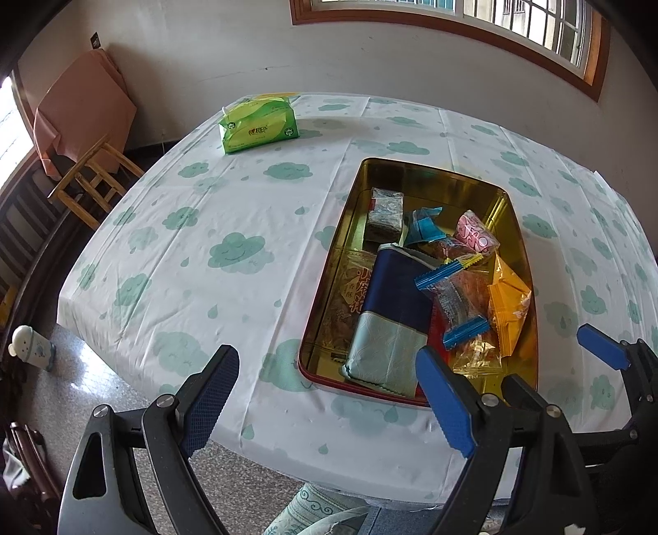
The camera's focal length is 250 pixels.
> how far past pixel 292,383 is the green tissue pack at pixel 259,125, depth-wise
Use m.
0.163 metres.
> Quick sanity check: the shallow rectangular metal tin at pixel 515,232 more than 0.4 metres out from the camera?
No.
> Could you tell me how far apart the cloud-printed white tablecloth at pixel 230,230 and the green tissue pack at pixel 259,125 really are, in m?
0.209 metres.
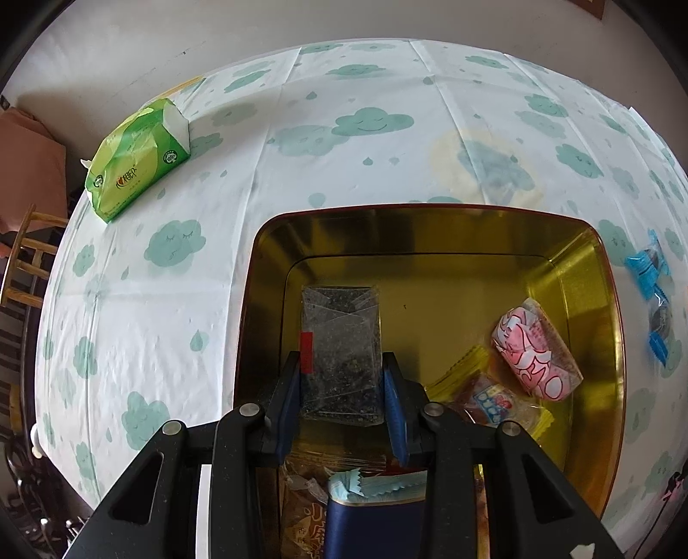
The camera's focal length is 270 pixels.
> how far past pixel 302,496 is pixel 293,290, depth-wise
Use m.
0.051 metres.
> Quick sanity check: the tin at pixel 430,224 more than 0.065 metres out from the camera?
Yes.
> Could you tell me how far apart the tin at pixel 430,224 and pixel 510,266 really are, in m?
0.069 metres.
